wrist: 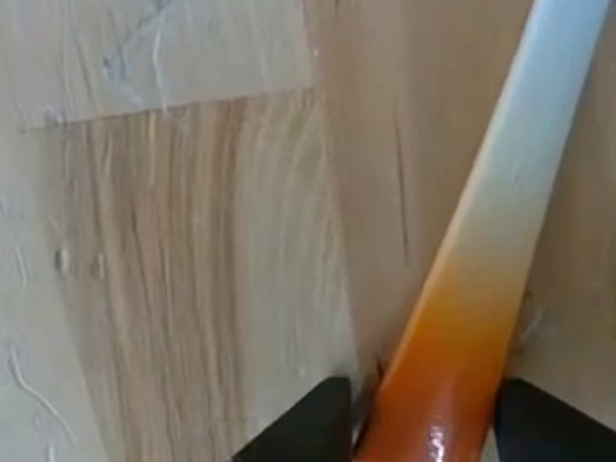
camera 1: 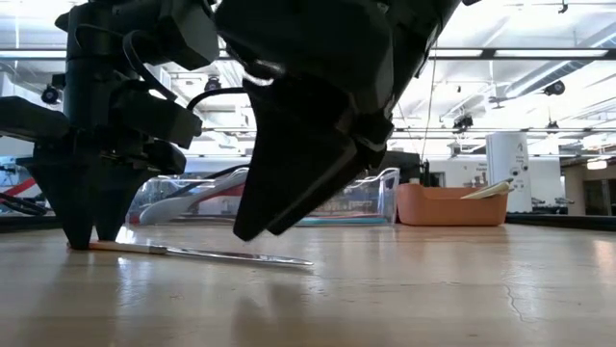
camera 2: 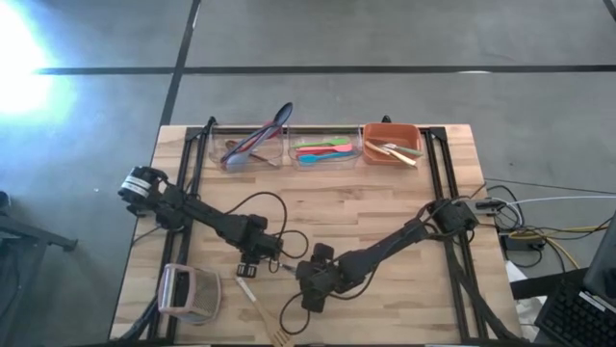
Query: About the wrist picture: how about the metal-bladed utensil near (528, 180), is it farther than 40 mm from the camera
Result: Yes.
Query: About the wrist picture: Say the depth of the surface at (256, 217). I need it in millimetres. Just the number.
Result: 74
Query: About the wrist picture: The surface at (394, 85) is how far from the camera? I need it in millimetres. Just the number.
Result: 69
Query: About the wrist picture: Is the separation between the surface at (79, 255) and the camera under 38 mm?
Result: No.
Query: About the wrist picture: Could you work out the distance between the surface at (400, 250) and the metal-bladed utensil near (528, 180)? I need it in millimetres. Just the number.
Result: 16
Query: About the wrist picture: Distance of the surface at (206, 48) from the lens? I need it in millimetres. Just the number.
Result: 71
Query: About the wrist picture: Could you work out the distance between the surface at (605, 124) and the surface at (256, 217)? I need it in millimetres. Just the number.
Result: 39
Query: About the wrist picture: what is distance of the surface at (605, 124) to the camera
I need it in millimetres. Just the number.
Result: 70
